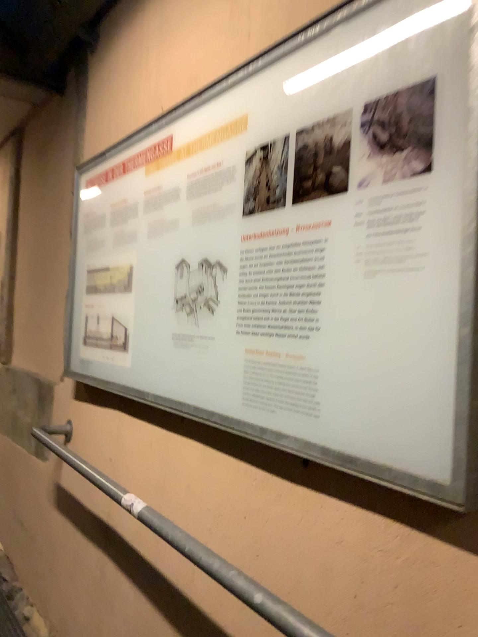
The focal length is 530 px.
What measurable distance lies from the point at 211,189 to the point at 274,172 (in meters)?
0.26

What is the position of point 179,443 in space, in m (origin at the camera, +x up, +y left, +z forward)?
(-0.38, 0.17, 1.51)

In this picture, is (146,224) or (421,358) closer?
(421,358)

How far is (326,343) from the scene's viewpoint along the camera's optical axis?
1023mm

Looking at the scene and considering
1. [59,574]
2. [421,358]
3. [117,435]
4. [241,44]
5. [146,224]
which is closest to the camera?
[421,358]

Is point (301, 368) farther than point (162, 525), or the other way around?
point (162, 525)

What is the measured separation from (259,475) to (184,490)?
1.20ft

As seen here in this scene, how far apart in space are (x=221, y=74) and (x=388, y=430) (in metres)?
1.14

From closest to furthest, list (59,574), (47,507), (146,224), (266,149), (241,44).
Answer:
1. (266,149)
2. (241,44)
3. (146,224)
4. (59,574)
5. (47,507)

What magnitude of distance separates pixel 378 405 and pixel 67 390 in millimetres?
1927

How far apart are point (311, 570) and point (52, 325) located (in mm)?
2270

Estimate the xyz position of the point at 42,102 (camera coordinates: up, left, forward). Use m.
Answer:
(1.20, 1.12, 3.02)

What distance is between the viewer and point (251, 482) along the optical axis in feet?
4.03

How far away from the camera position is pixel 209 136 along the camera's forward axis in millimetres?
1467

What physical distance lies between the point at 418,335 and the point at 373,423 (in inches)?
7.0

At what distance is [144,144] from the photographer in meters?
1.79

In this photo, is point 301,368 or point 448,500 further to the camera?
point 301,368

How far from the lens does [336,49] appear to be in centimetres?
105

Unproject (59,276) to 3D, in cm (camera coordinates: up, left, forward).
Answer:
(19, 95, 281)

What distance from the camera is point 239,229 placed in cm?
132

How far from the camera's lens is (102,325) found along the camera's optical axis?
2033 mm

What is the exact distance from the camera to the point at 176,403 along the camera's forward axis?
1.52 m

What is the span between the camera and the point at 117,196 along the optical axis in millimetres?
2018
